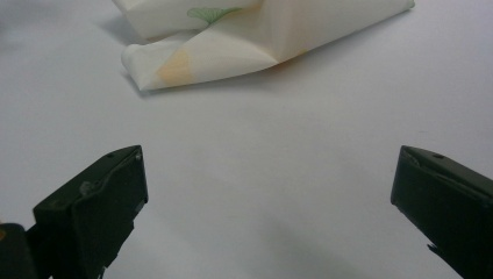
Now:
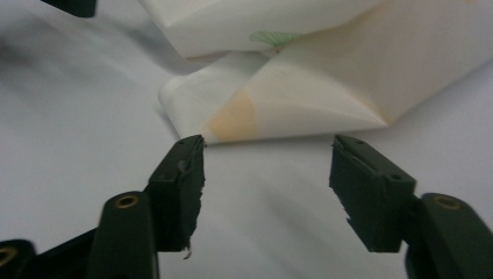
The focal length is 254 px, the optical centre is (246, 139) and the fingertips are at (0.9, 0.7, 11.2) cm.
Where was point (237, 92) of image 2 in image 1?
[177, 48]
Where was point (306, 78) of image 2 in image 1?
[228, 39]
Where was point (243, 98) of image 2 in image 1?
[181, 52]
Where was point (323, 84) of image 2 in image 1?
[240, 42]
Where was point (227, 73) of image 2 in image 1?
[174, 43]
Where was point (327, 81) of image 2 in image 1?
[242, 41]
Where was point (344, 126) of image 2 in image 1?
[254, 68]
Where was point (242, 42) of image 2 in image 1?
[184, 20]
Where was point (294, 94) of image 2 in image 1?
[219, 49]
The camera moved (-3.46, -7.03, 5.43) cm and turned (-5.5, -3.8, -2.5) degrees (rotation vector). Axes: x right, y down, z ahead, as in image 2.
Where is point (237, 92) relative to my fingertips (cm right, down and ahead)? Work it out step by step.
Same point in image 1: (177, 48)
Lens distortion: small
With the camera's turn undone = (177, 48) rotated by (5.5, 3.8, 2.5) degrees = (197, 18)
Shift in y = 18 - 92 = -74 px
Pixels from centre = 18 - 139 = -121 px
Depth = (focal length × move down - pixels from centre × move ahead) / shift = (254 × (-7.03) - (-121) × 5.43) / (-74) = (-1785.62 - (-657.03)) / (-74) = -1128.59 / (-74) = 15.3 cm
Right of the camera = (x - centre x) × depth / focal length = (237 - 246) × 15.3 / 254 = -0.5 cm
Down from the camera = (y - centre y) × depth / focal length = (92 - 139) × 15.3 / 254 = -2.8 cm
Offset = (right, down, depth) - fingertips = (-0.5, -2.8, 15.3) - (0.9, 0.7, 11.2) = (-1.4, -3.5, 4.1) cm
Between the fingers? no
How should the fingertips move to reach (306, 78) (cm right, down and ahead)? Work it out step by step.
Same point in image 1: (228, 39)
Lens distortion: small
With the camera's turn undone = (228, 39) rotated by (5.5, 3.8, 2.5) degrees = (250, 10)
Shift in y = 10 - 78 = -68 px
Pixels from centre = 10 - 139 = -129 px
Depth = (focal length × move down - pixels from centre × move ahead) / shift = (254 × (-7.03) - (-129) × 5.43) / (-68) = (-1785.62 - (-700.47)) / (-68) = -1085.15 / (-68) = 16.0 cm
Right of the camera = (x - centre x) × depth / focal length = (306 - 246) × 16.0 / 254 = 3.8 cm
Down from the camera = (y - centre y) × depth / focal length = (78 - 139) × 16.0 / 254 = -3.8 cm
Offset = (right, down, depth) - fingertips = (3.8, -3.8, 16.0) - (0.9, 0.7, 11.2) = (2.9, -4.5, 4.8) cm
Between the fingers? no
